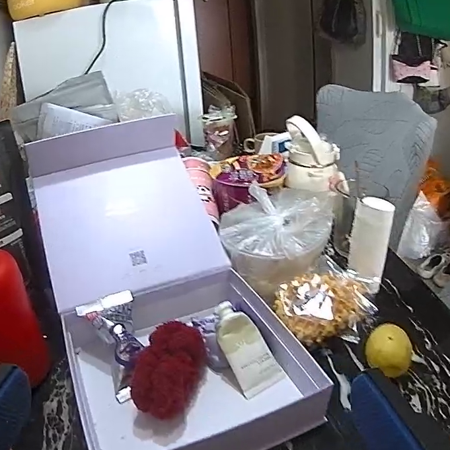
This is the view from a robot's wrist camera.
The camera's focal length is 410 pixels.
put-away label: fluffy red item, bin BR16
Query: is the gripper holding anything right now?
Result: no, the gripper looks open and isn't holding anything.
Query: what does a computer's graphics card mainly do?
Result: it processes and draws the images shown on the screen.
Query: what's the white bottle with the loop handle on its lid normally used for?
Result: carrying drinks
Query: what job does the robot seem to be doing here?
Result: it seems to be packing or unpacking small items in an open box.
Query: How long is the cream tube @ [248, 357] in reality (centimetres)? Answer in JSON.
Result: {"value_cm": 10.1}
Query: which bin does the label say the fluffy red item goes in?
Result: bin BR16
